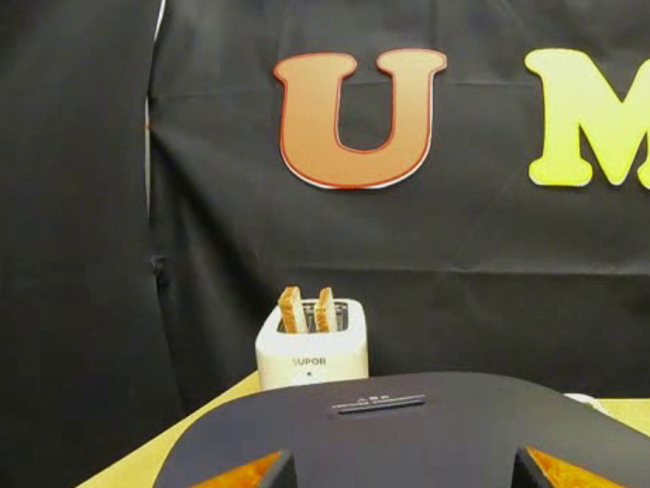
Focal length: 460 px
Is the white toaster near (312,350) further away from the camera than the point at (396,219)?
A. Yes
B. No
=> B.
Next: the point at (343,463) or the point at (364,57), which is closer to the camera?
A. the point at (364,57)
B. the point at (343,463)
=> B.
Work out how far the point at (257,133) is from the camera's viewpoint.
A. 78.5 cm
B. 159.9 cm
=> A.
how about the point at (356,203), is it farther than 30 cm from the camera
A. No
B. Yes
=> B.
